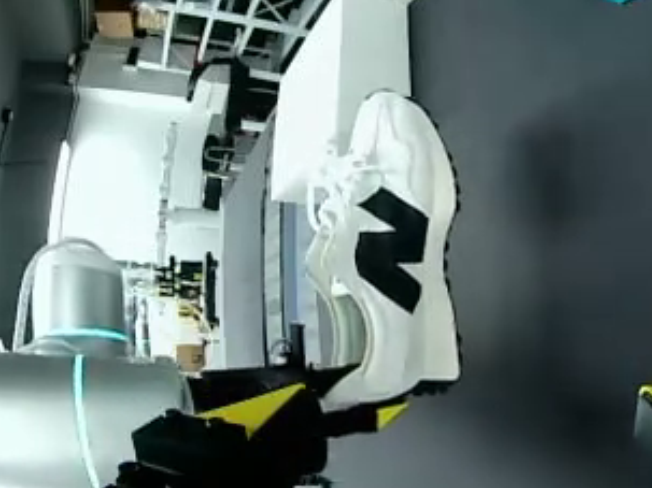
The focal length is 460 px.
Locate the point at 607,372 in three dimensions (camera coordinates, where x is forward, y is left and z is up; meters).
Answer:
(0.360, -0.262, -0.130)

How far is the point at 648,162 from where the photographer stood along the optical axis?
32.6 centimetres

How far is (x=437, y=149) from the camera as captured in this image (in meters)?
0.389

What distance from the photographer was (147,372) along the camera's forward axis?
296 mm

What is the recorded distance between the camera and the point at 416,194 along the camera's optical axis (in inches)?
15.00

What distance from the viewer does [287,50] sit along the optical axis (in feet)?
14.939

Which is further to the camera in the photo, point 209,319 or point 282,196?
point 209,319

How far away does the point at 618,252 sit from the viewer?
0.356 meters

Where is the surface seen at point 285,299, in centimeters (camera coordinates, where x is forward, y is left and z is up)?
(144.4, 13.5, -17.6)

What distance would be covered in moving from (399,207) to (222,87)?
11.992ft

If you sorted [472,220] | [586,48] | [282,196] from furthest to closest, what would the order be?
[282,196], [472,220], [586,48]

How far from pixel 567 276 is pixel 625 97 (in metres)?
0.196

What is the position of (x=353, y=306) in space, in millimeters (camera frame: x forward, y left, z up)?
(383, -23, -53)

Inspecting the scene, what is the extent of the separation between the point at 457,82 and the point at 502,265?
0.287m

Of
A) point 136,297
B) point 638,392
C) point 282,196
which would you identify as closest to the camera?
point 638,392

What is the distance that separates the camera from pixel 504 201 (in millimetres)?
512

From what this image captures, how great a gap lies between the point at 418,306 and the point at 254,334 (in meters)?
1.556

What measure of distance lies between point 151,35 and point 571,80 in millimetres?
5483

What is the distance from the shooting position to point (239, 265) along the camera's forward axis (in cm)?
220.4

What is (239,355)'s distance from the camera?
221.5cm

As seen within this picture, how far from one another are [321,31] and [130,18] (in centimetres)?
440.2

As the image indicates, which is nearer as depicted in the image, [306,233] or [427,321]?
[427,321]

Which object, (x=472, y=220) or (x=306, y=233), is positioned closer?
(x=472, y=220)
